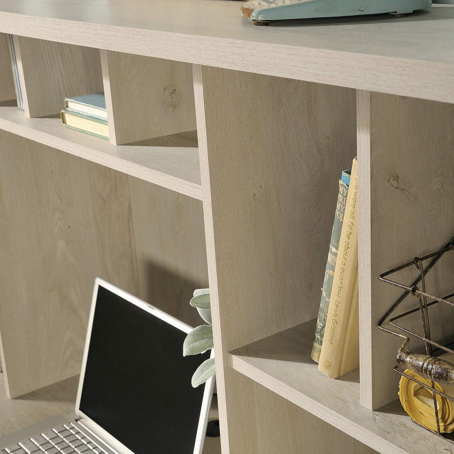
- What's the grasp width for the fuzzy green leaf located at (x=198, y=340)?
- 3.0 centimeters or so.
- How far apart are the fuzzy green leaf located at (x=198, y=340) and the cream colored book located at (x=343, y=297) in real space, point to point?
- Looks like 29.3 centimeters.
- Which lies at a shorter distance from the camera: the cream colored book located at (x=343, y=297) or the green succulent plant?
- The cream colored book is nearer.
